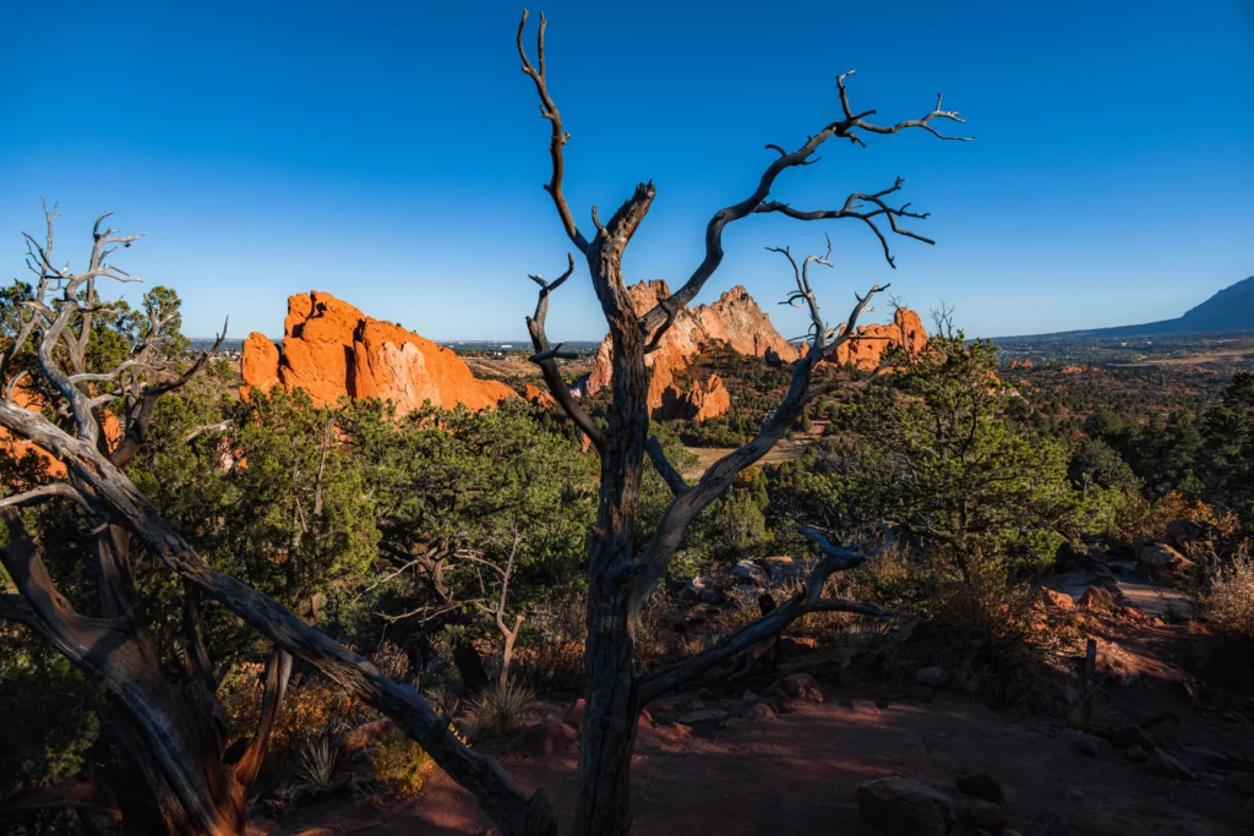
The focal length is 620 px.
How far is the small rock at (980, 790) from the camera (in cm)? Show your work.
Edges: (955, 782), (1005, 794)
Actual span ≈ 35.8 cm
Span in the image = sqrt((1005 - 955)^2 + (794 - 782)^2) = 51 px
Depth = focal length * actual span / span in the image = 620 * 35.8 / 51 = 435.2 cm
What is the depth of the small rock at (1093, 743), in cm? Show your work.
Edges: (1074, 739), (1111, 752)
Actual span ≈ 32.0 cm
Span in the image = sqrt((1111 - 1074)^2 + (752 - 739)^2) = 39 px
Depth = focal length * actual span / span in the image = 620 * 32.0 / 39 = 508.7 cm
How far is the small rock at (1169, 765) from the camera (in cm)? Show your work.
Edges: (1149, 751), (1197, 779)
Actual span ≈ 42.5 cm
Span in the image = sqrt((1197 - 1149)^2 + (779 - 751)^2) = 56 px
Depth = focal length * actual span / span in the image = 620 * 42.5 / 56 = 470.5 cm
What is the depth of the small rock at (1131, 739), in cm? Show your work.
Edges: (1108, 739), (1149, 739)
Actual span ≈ 34.5 cm
Span in the image = 1149 - 1108 = 41 px
Depth = focal length * actual span / span in the image = 620 * 34.5 / 41 = 521.7 cm
